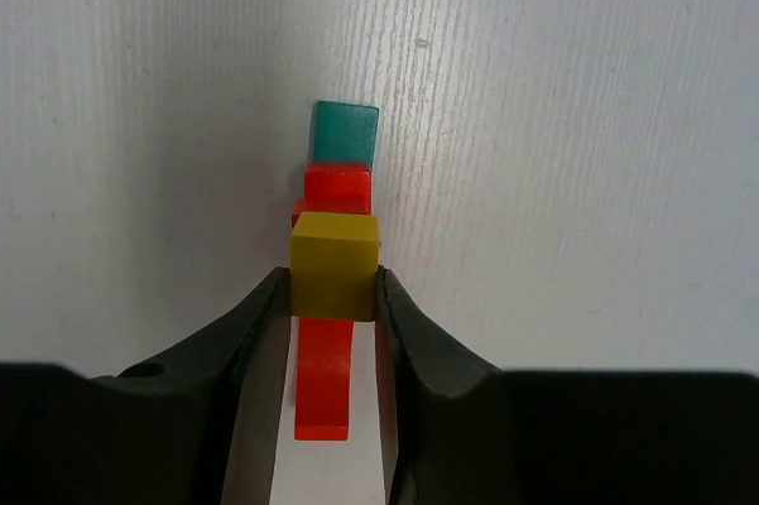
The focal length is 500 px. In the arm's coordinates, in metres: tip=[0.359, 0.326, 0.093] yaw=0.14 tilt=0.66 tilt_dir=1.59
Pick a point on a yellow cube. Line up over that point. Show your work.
Yellow cube: pixel (335, 261)
Where the gripper would land: (334, 279)
Offset right in the image ≈ -0.001 m
Offset up in the image ≈ 0.009 m
Image right, in the arm's axes = (cos(yaw), sin(yaw)) = (cos(0.14), sin(0.14)) = (0.990, 0.140)
Image up, in the arm's axes = (-sin(yaw), cos(yaw)) = (-0.140, 0.990)
Move = offset right * image right + offset up * image up = -0.001 * (0.990, 0.140) + 0.009 * (-0.140, 0.990) = (-0.002, 0.009) m
Target = tip + move = (0.359, 0.326) + (-0.002, 0.009) = (0.357, 0.335) m
Length of the move = sqrt((-0.002)^2 + 0.009^2) = 0.009 m
Lined up to begin with (within 0.02 m)? 0.009 < 0.02, so yes
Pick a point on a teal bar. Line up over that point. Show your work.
Teal bar: pixel (346, 131)
Where the gripper would land: (334, 279)
Offset right in the image ≈ 0.008 m
Offset up in the image ≈ 0.040 m
Image right, in the arm's axes = (cos(yaw), sin(yaw)) = (cos(0.14), sin(0.14)) = (0.990, 0.140)
Image up, in the arm's axes = (-sin(yaw), cos(yaw)) = (-0.140, 0.990)
Move = offset right * image right + offset up * image up = 0.008 * (0.990, 0.140) + 0.040 * (-0.140, 0.990) = (0.002, 0.041) m
Target = tip + move = (0.359, 0.326) + (0.002, 0.041) = (0.361, 0.367) m
Length of the move = sqrt(0.002^2 + 0.041^2) = 0.041 m
Lined up to begin with (within 0.02 m)? 0.041 >= 0.02, so no
